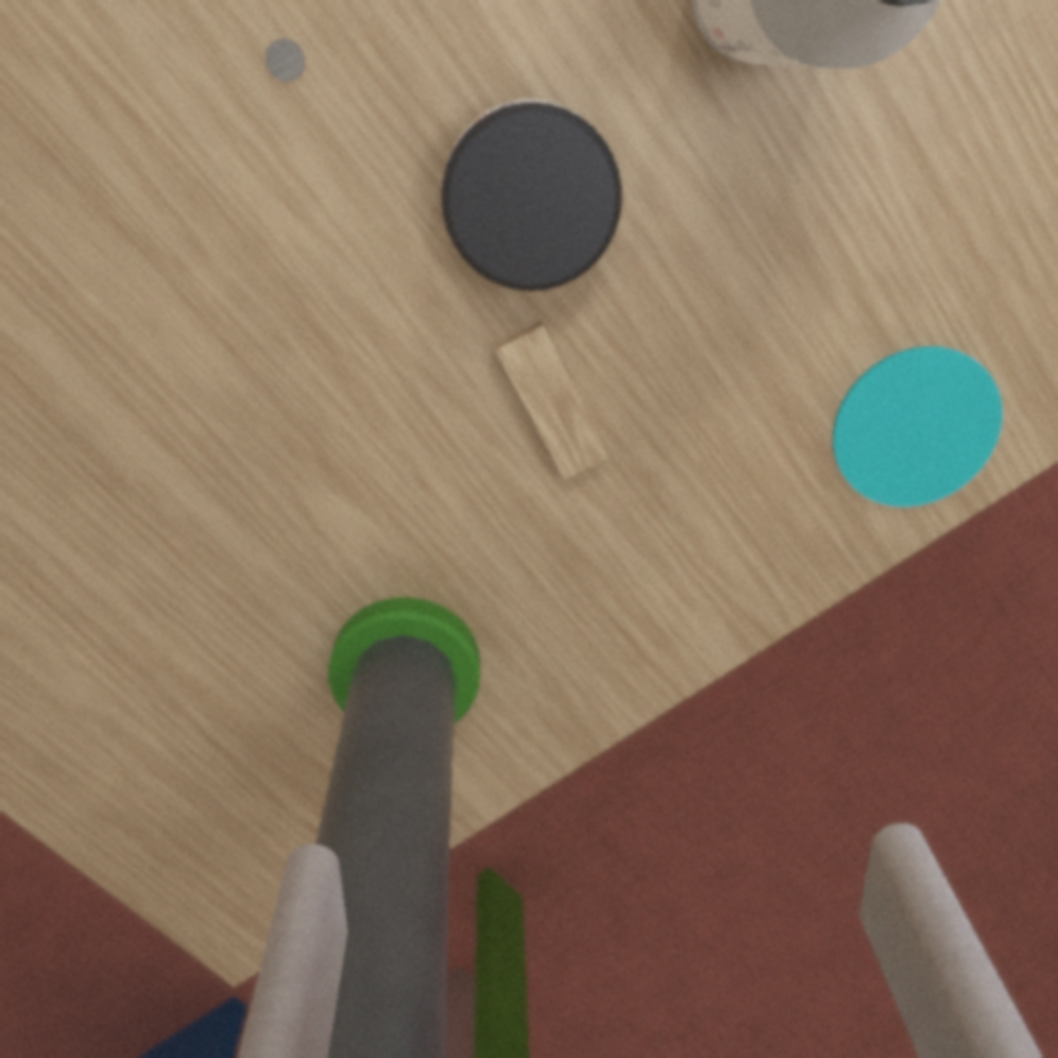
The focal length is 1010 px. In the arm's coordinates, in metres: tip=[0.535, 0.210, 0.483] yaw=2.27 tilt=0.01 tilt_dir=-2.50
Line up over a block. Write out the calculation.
Block: pixel (552, 399)
Spot straight below the gripper: (516, 242)
Gap right in the picture ≈ 0.018 m
Gap up in the picture ≈ -0.084 m
Picture right, in the arm's axes = (cos(yaw), sin(yaw)) = (cos(2.27), sin(2.27)) = (-0.644, 0.765)
Picture up, in the arm's axes = (-sin(yaw), cos(yaw)) = (-0.765, -0.644)
Move = gap right * picture right + gap up * picture up = 0.018 * (-0.644, 0.765) + (-0.084) * (-0.765, -0.644) = (0.053, 0.068) m
New position = tip + move = (0.535, 0.210) + (0.053, 0.068) = (0.588, 0.278) m
Length of the move = sqrt(0.053^2 + 0.068^2) = 0.086 m
Lined up before the move (within 0.02 m)? 0.086 >= 0.02, so no
